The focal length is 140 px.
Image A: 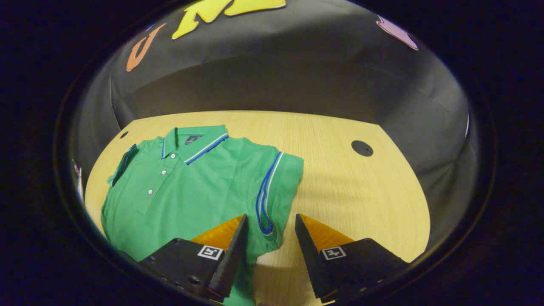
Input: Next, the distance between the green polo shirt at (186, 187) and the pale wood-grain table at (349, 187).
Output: Approximately 241 mm.
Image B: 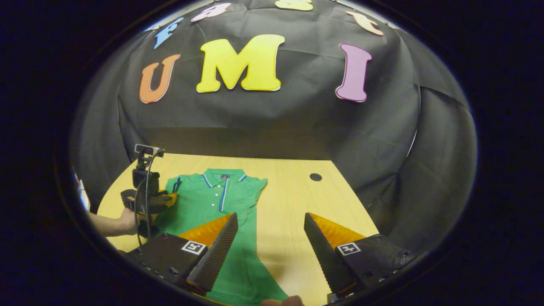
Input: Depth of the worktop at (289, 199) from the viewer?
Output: The depth is 430 mm.
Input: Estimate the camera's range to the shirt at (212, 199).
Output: Estimated at 387 mm.
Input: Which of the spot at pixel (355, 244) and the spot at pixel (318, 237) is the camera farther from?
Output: That's the spot at pixel (318, 237).
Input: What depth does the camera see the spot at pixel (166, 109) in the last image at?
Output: 458 mm.
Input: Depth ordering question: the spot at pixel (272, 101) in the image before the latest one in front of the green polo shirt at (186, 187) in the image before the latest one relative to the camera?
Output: no
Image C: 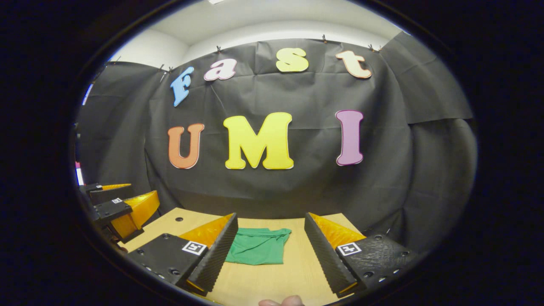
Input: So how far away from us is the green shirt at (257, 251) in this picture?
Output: Roughly 424 mm.
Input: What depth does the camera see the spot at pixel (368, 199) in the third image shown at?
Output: It's 610 mm away.
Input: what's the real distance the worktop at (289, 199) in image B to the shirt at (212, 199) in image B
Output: They're about 251 mm apart.
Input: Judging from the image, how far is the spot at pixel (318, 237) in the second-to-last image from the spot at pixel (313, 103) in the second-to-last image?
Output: Estimated: 495 mm.
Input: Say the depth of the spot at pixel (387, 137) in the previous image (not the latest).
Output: About 500 mm.
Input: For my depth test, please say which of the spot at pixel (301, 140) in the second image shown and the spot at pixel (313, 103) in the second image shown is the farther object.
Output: That's the spot at pixel (301, 140) in the second image shown.
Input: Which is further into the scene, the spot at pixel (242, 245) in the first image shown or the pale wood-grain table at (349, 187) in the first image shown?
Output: The pale wood-grain table at (349, 187) in the first image shown is the more distant one.
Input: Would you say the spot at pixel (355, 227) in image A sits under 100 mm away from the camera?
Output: no
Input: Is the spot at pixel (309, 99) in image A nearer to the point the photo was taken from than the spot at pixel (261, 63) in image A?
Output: no
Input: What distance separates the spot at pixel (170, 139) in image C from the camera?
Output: Roughly 704 mm from the viewpoint.
